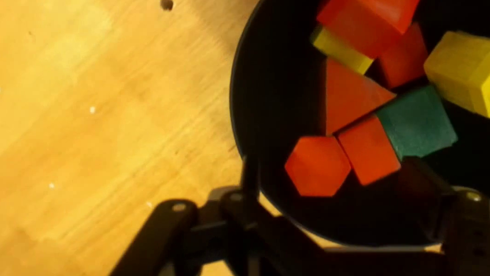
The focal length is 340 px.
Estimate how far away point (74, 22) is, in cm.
25.0
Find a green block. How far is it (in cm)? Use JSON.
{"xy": [413, 116], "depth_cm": 21.1}
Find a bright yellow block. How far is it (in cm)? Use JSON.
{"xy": [478, 68], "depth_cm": 17.5}
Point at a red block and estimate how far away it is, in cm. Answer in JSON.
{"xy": [402, 58], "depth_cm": 21.2}
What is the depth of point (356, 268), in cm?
8.6
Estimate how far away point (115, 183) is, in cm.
28.8
